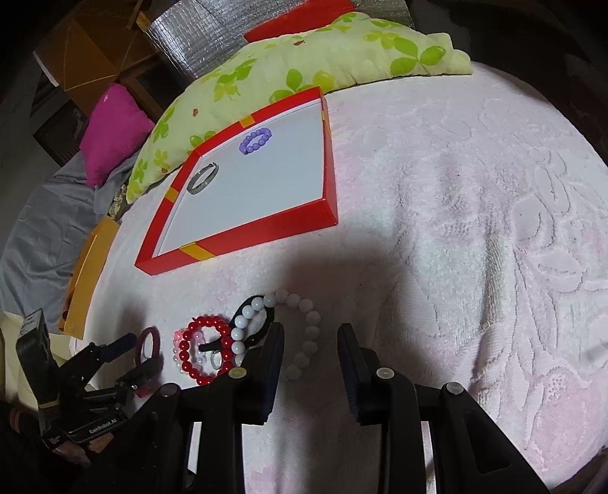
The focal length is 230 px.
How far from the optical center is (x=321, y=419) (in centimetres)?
11.9

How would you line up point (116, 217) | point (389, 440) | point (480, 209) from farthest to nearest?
point (116, 217), point (480, 209), point (389, 440)

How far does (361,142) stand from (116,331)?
43.0cm

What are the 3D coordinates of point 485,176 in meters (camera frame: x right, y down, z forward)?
(0.152, -0.079, 0.146)

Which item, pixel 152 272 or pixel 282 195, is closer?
pixel 282 195

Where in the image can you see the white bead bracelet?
(304, 334)

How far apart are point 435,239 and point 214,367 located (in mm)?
190

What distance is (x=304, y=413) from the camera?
0.409 ft

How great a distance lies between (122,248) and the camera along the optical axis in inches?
15.45

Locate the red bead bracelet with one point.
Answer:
(207, 352)

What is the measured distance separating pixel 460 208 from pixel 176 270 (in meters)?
0.294

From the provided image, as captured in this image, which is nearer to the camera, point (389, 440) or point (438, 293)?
point (389, 440)

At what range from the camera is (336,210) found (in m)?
0.181

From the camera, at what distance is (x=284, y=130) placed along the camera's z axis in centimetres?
28.5

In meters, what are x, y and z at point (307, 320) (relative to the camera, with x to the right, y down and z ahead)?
(0.000, 0.034, 0.150)

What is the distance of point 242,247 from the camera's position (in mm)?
205

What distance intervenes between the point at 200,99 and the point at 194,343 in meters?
0.476

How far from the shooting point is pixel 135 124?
556 millimetres

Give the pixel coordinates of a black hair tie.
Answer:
(258, 323)

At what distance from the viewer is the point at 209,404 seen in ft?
0.201
